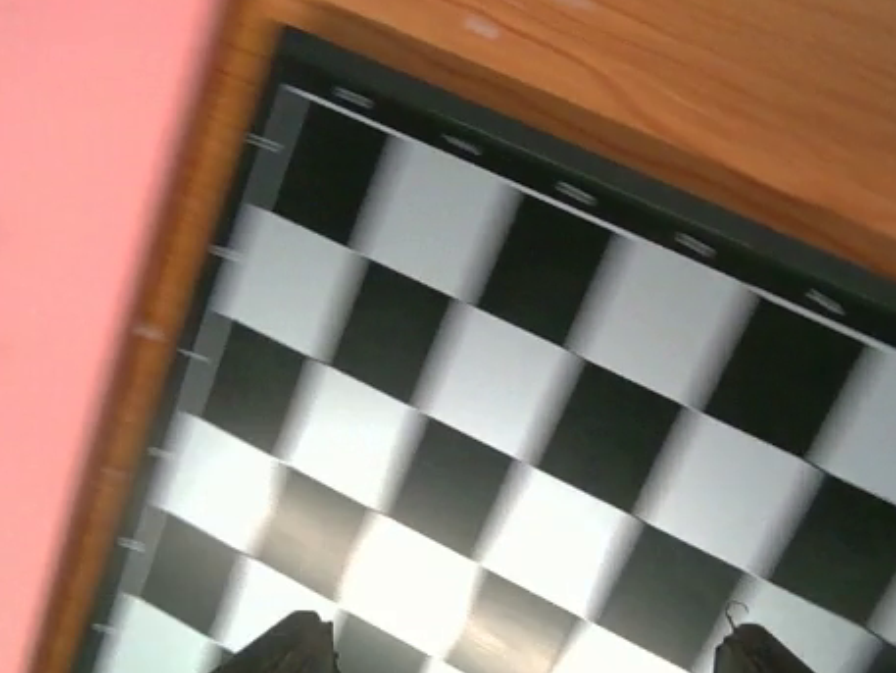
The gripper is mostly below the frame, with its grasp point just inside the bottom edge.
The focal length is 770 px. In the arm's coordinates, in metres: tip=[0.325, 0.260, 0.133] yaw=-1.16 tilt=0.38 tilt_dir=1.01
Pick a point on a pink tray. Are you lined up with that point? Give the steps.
Pink tray: pixel (53, 38)
Where the gripper would land: (623, 468)
Offset right in the picture ≈ -0.174 m
Offset up in the picture ≈ 0.118 m
Picture right, in the arm's axes = (cos(yaw), sin(yaw)) = (cos(-1.16), sin(-1.16)) = (0.399, -0.917)
Picture up, in the arm's axes = (-sin(yaw), cos(yaw)) = (0.917, 0.399)
Move = offset right * picture right + offset up * picture up = -0.174 * (0.399, -0.917) + 0.118 * (0.917, 0.399) = (0.039, 0.207) m
New position = tip + move = (0.325, 0.260) + (0.039, 0.207) = (0.364, 0.467) m
Length of the move = sqrt(0.039^2 + 0.207^2) = 0.211 m
Lined up (within 0.02 m)? 0.211 >= 0.02, so no
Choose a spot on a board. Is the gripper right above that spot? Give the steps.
Board: pixel (514, 411)
Where the gripper would land: (623, 468)
Offset right in the picture ≈ -0.029 m
Offset up in the picture ≈ 0.014 m
Picture right, in the arm's axes = (cos(yaw), sin(yaw)) = (cos(-1.16), sin(-1.16)) = (0.399, -0.917)
Picture up, in the arm's axes = (-sin(yaw), cos(yaw)) = (0.917, 0.399)
Move = offset right * picture right + offset up * picture up = -0.029 * (0.399, -0.917) + 0.014 * (0.917, 0.399) = (0.001, 0.032) m
New position = tip + move = (0.325, 0.260) + (0.001, 0.032) = (0.326, 0.292) m
Length of the move = sqrt(0.001^2 + 0.032^2) = 0.032 m
Lined up (within 0.02 m)? 0.032 >= 0.02, so no
